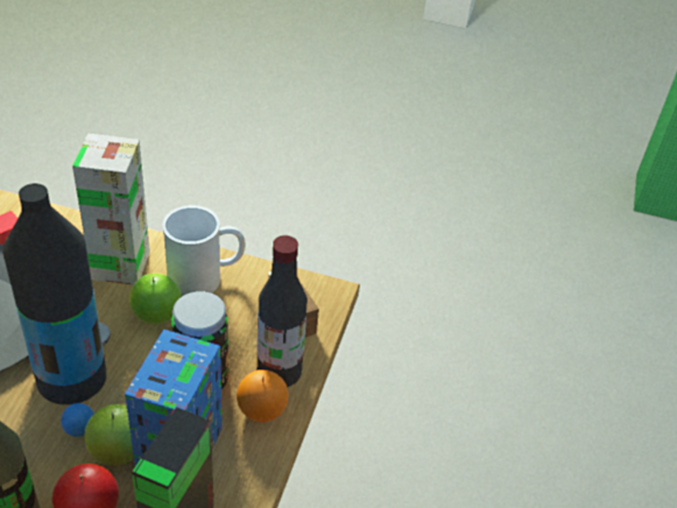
**Question:** In this picture, how far from the camera is the spot at pixel (515, 223)? Report lengths in m. Just the number.
**Answer:** 2.62

**Question:** Has the ball @ (76, 418) got more than 2 metres of space between it and the camera? Answer yes or no.
**Answer:** No

**Question:** Which one's further back, the bottle @ (55, 300) or the mug @ (197, 256)?
**Answer:** mug

**Question:** The spot at pixel (30, 501) — depth? Report lengths in m. Just the number.
**Answer:** 0.98

**Question:** What is the depth value of the spot at pixel (462, 237)? Report lengths in m. Just the number.
**Answer:** 2.56

**Question:** Camera distance of the spot at pixel (217, 428)? Report lengths in m. Just the number.
**Answer:** 1.10

